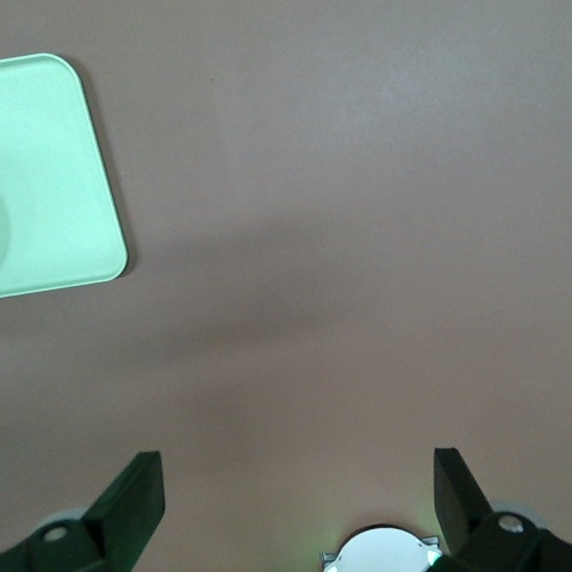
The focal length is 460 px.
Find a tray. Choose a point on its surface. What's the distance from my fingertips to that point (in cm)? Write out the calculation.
Where the fingertips would meet: at (299, 455), depth ≈ 16.4 cm
Tray: at (20, 137), depth ≈ 53.7 cm
Forward = object depth - fingertip depth = 53.7 - 16.4 = 37.3 cm
Right of the fingertips ≈ -35.2 cm
Down from the fingertips ≈ -23.7 cm
Total distance = √(forward² + right² + down²) = √(37.3² + (-35.2)² + (-23.7)²) = 56.5 cm
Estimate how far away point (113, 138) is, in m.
0.543
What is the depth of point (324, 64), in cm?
52.4
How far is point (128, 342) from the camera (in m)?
0.614
